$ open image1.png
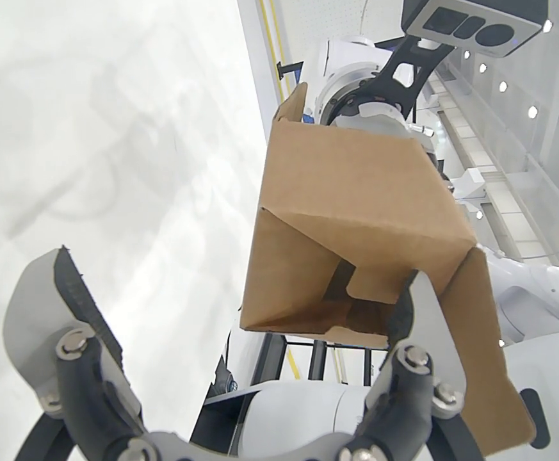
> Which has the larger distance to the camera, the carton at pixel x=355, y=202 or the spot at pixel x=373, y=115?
spot at pixel x=373, y=115
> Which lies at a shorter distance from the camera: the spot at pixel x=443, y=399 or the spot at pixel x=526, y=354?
spot at pixel x=443, y=399
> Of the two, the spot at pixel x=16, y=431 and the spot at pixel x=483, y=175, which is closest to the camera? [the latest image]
spot at pixel x=16, y=431
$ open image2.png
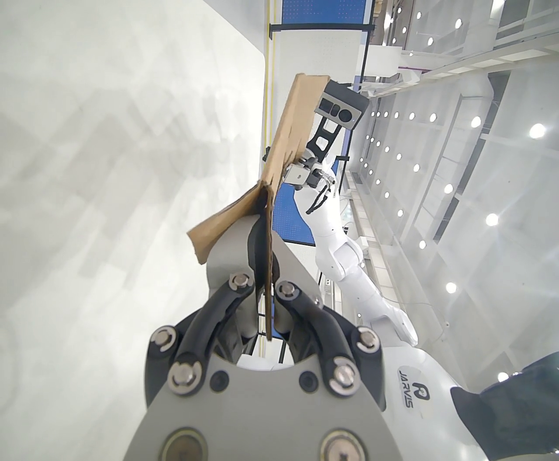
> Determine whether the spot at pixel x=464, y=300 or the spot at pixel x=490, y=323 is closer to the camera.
spot at pixel x=490, y=323
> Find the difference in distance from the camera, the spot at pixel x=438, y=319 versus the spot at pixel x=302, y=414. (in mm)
3662
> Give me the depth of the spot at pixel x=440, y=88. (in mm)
4156
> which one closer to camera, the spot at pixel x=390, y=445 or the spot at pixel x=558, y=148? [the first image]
spot at pixel x=390, y=445
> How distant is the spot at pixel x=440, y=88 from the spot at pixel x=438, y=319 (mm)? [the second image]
4747
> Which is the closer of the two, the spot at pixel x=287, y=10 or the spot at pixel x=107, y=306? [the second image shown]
spot at pixel x=107, y=306
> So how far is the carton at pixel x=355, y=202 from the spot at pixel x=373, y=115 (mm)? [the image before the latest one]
135
